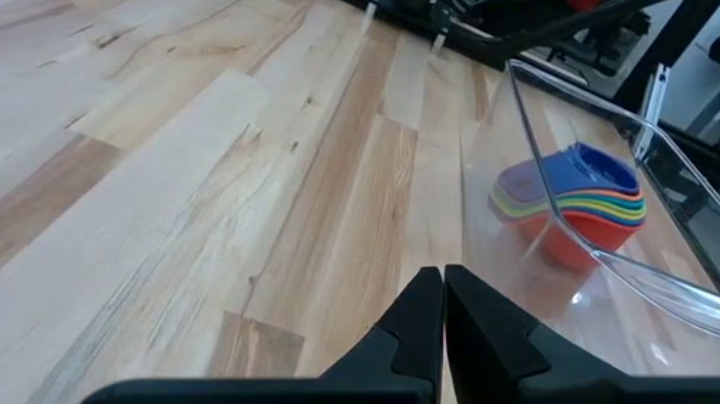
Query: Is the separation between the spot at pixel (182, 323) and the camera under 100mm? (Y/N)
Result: N
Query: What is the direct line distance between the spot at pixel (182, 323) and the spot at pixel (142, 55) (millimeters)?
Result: 246mm
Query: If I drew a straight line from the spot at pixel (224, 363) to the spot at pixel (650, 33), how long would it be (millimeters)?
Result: 734mm
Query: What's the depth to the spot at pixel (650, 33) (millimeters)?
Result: 651mm
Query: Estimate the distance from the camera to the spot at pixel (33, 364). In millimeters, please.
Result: 183mm
